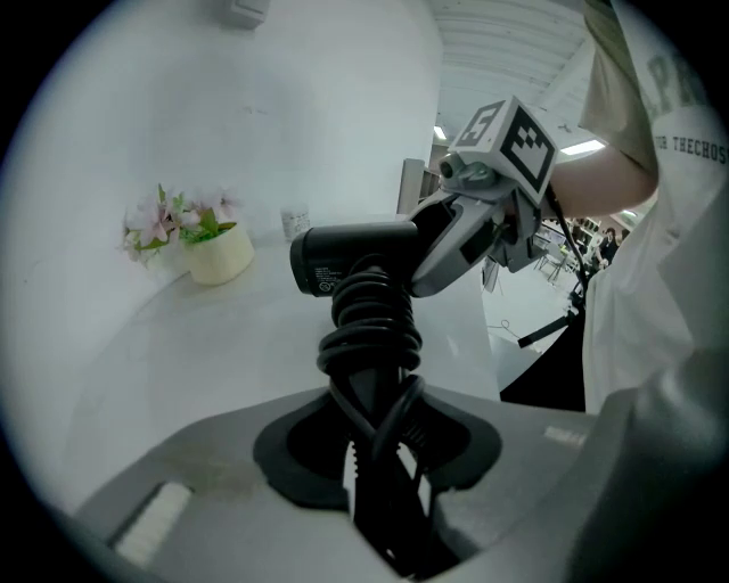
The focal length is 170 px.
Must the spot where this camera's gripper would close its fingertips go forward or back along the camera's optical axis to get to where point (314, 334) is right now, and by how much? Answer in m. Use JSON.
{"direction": "forward", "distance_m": 0.086}

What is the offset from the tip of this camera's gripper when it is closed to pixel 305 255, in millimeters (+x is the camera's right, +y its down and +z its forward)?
(-58, -84, 26)

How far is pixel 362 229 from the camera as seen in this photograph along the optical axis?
0.447ft

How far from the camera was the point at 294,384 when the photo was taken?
148 millimetres

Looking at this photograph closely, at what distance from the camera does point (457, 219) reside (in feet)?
0.396

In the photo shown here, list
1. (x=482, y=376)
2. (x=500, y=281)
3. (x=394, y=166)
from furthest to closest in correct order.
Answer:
1. (x=500, y=281)
2. (x=394, y=166)
3. (x=482, y=376)

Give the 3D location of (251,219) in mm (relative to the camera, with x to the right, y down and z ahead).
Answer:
(-291, -187, 369)

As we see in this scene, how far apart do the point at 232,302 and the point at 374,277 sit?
0.238m

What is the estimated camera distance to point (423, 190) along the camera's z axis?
116.5 cm

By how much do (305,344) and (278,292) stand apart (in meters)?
0.110

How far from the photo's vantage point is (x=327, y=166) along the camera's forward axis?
501 millimetres

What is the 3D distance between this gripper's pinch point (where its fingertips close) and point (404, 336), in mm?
36

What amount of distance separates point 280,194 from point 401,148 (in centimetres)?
89.2

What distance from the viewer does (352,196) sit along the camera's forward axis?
0.688m

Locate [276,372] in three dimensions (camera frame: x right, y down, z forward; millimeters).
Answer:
(-91, 82, 154)

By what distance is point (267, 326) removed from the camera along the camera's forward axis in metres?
0.198

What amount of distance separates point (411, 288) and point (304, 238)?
98 millimetres

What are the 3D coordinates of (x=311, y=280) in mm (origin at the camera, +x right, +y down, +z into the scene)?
(-45, -10, 139)

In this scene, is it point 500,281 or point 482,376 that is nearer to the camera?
point 482,376

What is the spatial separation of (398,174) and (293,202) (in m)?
0.826

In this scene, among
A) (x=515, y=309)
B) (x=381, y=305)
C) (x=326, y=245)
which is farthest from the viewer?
(x=515, y=309)

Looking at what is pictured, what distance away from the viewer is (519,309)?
1.563 m

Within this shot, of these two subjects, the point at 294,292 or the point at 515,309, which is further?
the point at 515,309

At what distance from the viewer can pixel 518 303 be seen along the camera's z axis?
1.633 metres

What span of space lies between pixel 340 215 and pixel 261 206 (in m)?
0.330

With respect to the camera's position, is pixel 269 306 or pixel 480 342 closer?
pixel 480 342

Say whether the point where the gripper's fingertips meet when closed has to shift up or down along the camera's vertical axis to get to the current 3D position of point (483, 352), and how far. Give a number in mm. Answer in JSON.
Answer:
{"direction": "down", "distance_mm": 22}
